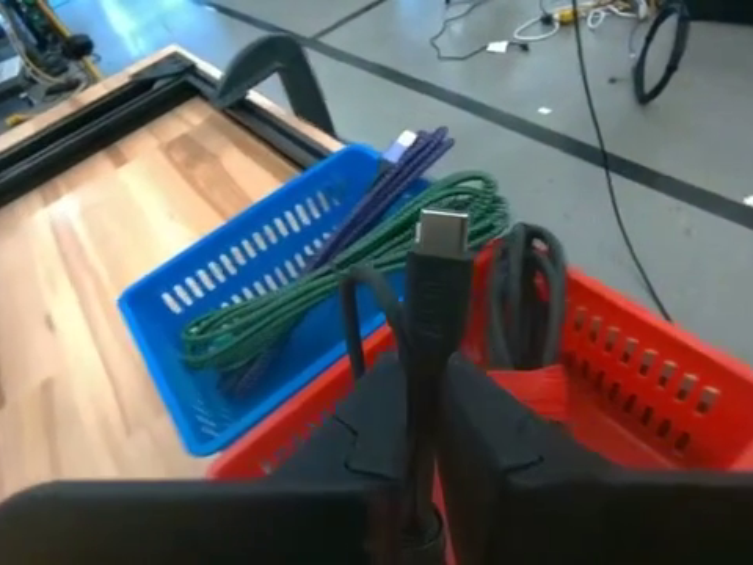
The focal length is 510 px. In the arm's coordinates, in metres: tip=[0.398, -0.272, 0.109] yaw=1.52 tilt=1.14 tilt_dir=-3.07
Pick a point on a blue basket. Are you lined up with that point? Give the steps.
Blue basket: at (245, 259)
Where the gripper would land if lowered vertically: (419, 373)
Gap right in the image ≈ -0.100 m
Gap up in the image ≈ 0.140 m
Image right, in the arm's axes = (cos(yaw), sin(yaw)) = (cos(1.52), sin(1.52)) = (0.051, 0.999)
Image up, in the arm's axes = (-sin(yaw), cos(yaw)) = (-0.999, 0.051)
Move = gap right * image right + gap up * image up = -0.100 * (0.051, 0.999) + 0.140 * (-0.999, 0.051) = (-0.145, -0.093) m
Target = tip + move = (0.398, -0.272) + (-0.145, -0.093) = (0.253, -0.365) m
Distance to move = sqrt((-0.145)^2 + (-0.093)^2) = 0.172 m
Lined up (within 0.02 m)? 0.172 >= 0.02, so no
